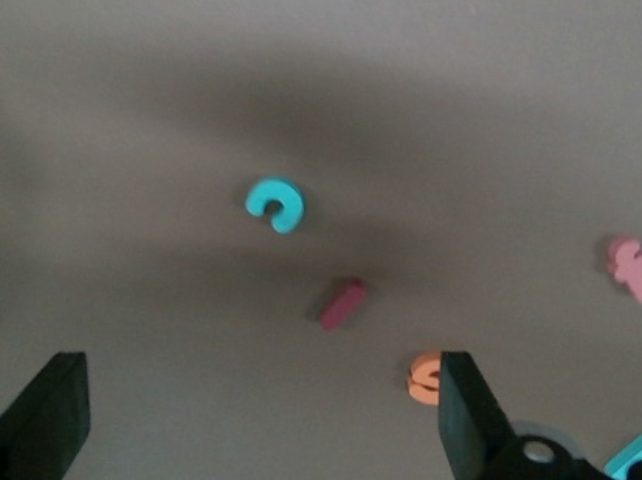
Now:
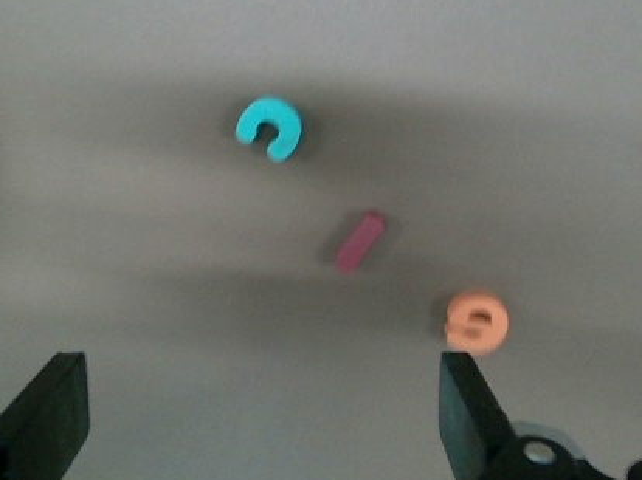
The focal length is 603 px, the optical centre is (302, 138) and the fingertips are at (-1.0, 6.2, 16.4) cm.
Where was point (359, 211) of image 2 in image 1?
[345, 279]
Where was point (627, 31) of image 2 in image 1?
[587, 151]
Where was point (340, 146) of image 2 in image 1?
[334, 223]
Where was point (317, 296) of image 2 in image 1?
[301, 347]
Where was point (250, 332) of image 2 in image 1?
[241, 371]
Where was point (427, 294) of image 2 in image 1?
[394, 353]
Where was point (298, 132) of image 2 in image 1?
[299, 212]
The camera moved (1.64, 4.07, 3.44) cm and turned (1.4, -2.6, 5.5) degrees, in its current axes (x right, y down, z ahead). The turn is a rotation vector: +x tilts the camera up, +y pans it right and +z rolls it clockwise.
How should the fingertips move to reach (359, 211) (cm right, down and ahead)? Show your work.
Match in image 1: (345, 279)
Lens distortion: small
Corrected for the turn = (345, 279) rotated by (-1.4, 2.6, -5.5) degrees = (387, 289)
Disparity in y = 289 - 211 = 78 px
Pixels from centre = 289 - 138 = 151 px
Depth = (focal length × move down - pixels from centre × move ahead) / disparity = (603 × 4.07 - 151 × 3.44) / 78 = (2454.21 - 519.44) / 78 = 1934.77 / 78 = 24.8 cm
Right of the camera = (x - centre x) × depth / focal length = (359 - 302) × 24.8 / 603 = 2.3 cm
Down from the camera = (y - centre y) × depth / focal length = (211 - 138) × 24.8 / 603 = 3.0 cm
From the fingertips = (right, down, depth) - fingertips = (2.3, 3.0, 24.8) - (-1.0, 6.2, 16.4) = (3.3, -3.2, 8.4) cm
Between the fingers? no
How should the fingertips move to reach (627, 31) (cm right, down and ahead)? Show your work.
Match in image 1: (587, 151)
Lens distortion: small
Corrected for the turn = (587, 151) rotated by (-1.4, 2.6, -5.5) degrees = (622, 137)
Disparity in y = 137 - 31 = 106 px
Pixels from centre = 137 - 138 = -1 px
Depth = (focal length × move down - pixels from centre × move ahead) / disparity = (603 × 4.07 - (-1) × 3.44) / 106 = (2454.21 - (-3.44)) / 106 = 2457.65 / 106 = 23.2 cm
Right of the camera ≈ 12.7 cm
Down from the camera ≈ -4.1 cm
From the fingertips = (right, down, depth) - fingertips = (12.7, -4.1, 23.2) - (-1.0, 6.2, 16.4) = (13.7, -10.3, 6.8) cm
Between the fingers? no
